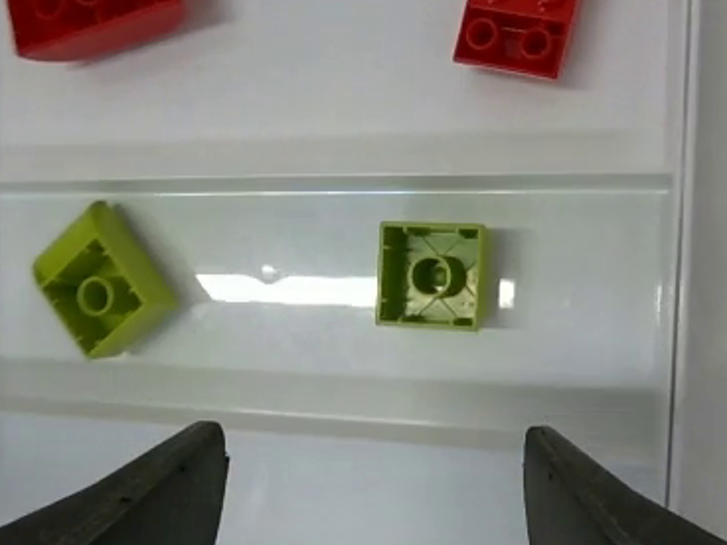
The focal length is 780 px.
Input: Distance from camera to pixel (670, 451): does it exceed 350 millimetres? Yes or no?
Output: no
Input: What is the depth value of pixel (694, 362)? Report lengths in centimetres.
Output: 23.5
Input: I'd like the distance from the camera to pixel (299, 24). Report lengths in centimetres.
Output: 27.2
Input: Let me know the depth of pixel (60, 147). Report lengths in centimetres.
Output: 29.9
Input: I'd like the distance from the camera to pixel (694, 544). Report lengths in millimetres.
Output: 85
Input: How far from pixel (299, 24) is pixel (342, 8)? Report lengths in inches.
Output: 0.6
